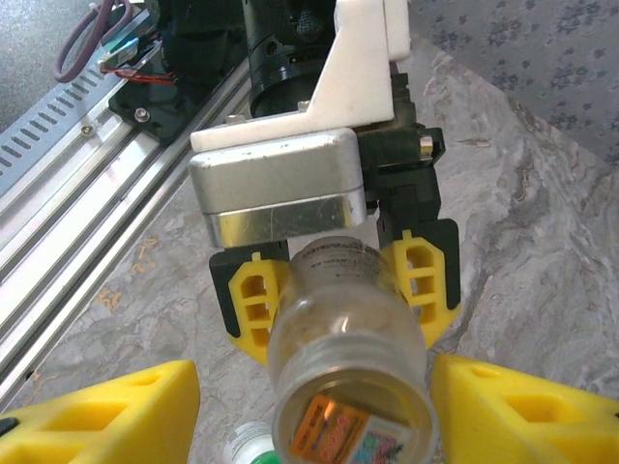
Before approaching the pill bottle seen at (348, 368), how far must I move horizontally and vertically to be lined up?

Right: 0.7 cm / up: 0.9 cm.

